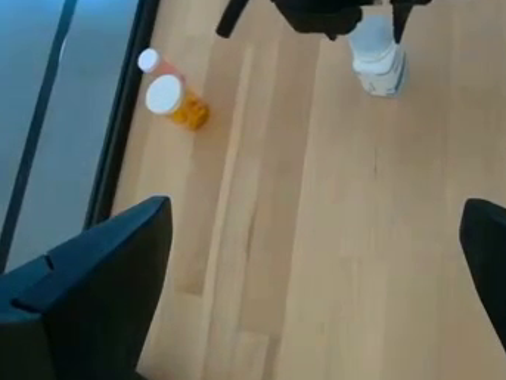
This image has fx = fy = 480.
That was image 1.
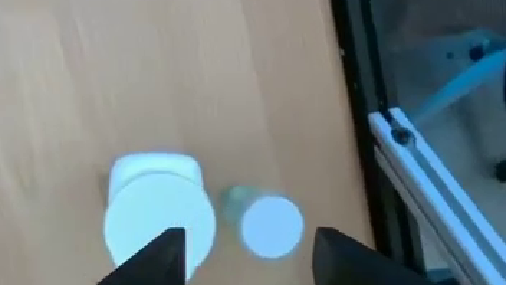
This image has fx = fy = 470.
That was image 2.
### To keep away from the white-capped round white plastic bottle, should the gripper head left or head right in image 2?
Right

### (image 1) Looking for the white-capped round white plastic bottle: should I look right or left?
Right

